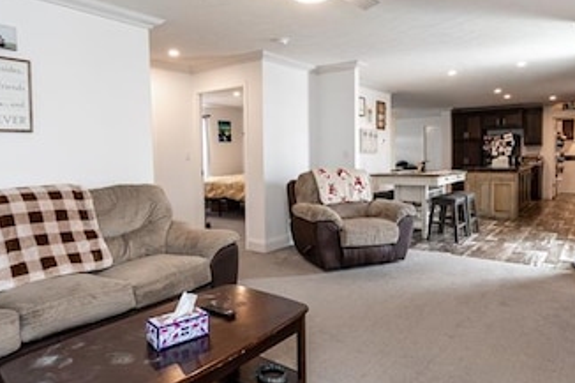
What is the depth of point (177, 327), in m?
1.693
